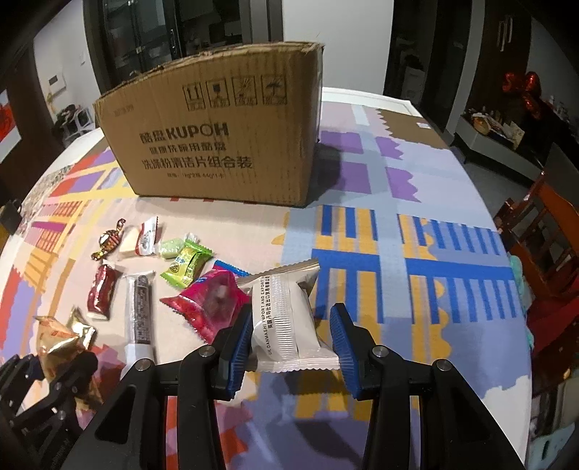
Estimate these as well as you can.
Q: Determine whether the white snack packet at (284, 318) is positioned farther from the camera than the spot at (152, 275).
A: no
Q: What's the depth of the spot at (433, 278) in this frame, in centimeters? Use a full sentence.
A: The distance between the lens and the spot at (433, 278) is 17.4 cm.
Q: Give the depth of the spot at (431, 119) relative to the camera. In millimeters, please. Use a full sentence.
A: The camera is separated from the spot at (431, 119) by 2169 mm.
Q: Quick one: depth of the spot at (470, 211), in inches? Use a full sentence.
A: The distance from the camera to the spot at (470, 211) is 8.7 in.
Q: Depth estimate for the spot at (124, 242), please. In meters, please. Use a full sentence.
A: Looking through the camera, the spot at (124, 242) is about 0.194 m away.
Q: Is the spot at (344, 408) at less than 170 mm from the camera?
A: yes
